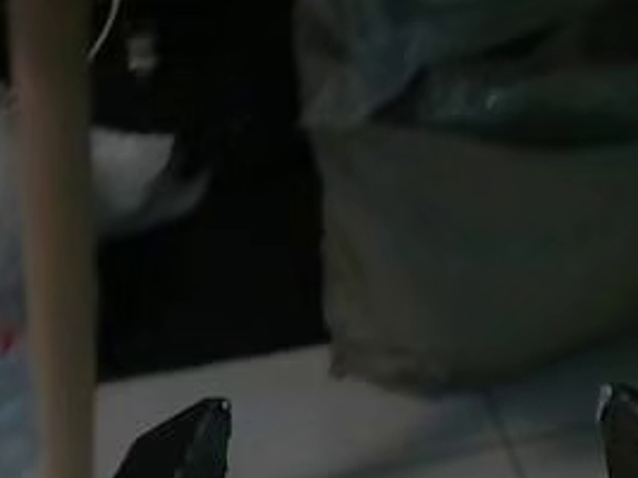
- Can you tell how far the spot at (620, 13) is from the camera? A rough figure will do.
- Somewhere near 34 in.
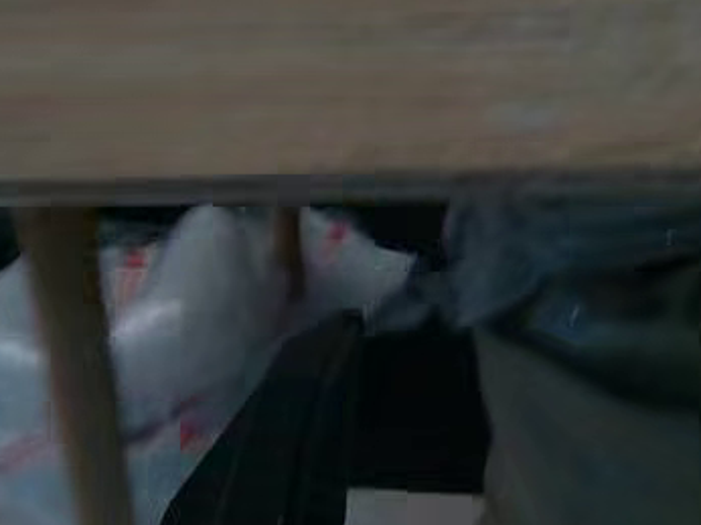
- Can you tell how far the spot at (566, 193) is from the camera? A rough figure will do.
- Somewhere near 11 in.
